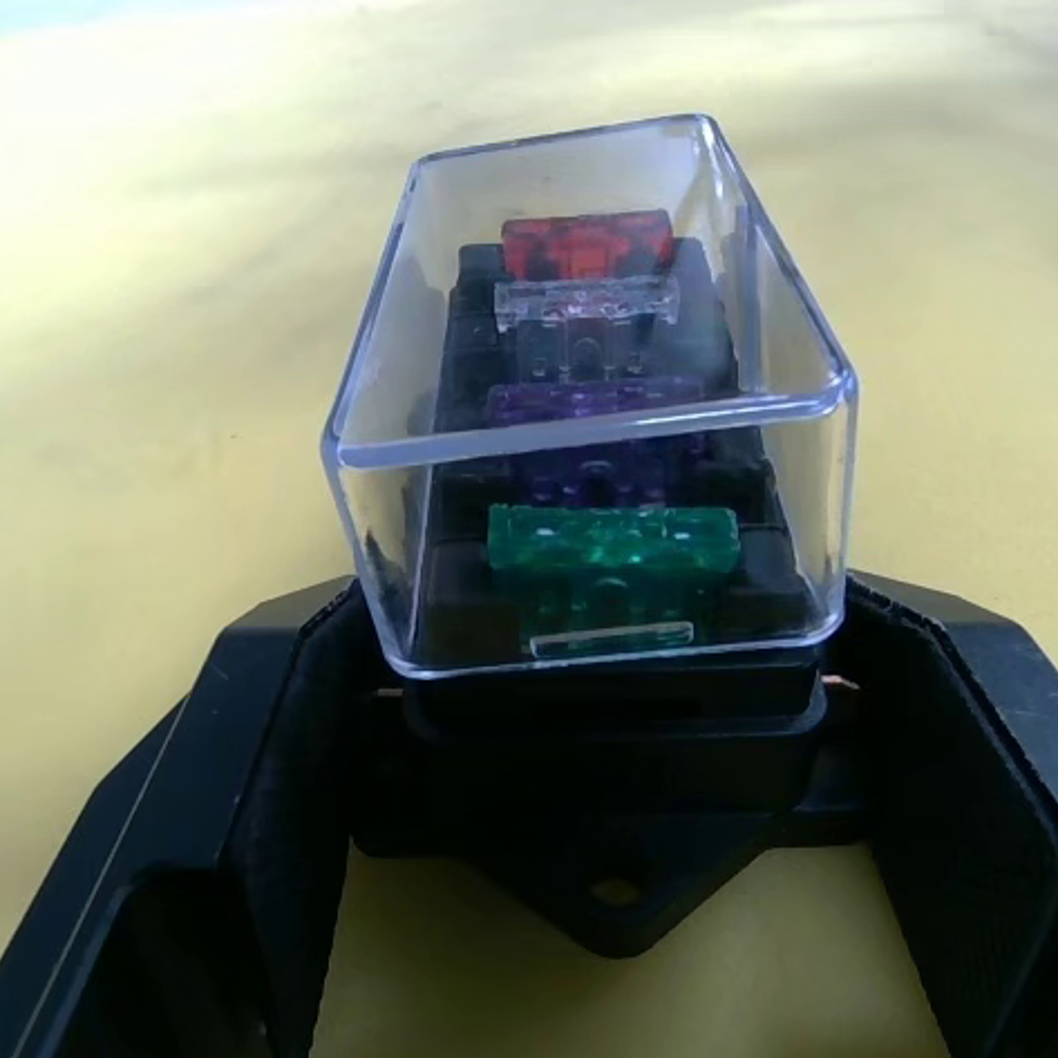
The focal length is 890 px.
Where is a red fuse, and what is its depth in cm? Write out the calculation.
Pixel: (611, 244)
Endpoints: (505, 252), (672, 240)
Size in pixels = sqrt((672 - 505)^2 + (252 - 240)^2) = 167 px
Actual size ≈ 2.0 cm
Depth = focal length * actual size / size in pixels = 890 * 2.0 / 167 = 10.7 cm
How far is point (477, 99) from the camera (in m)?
0.259
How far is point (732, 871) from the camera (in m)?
0.078
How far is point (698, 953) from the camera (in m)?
0.084
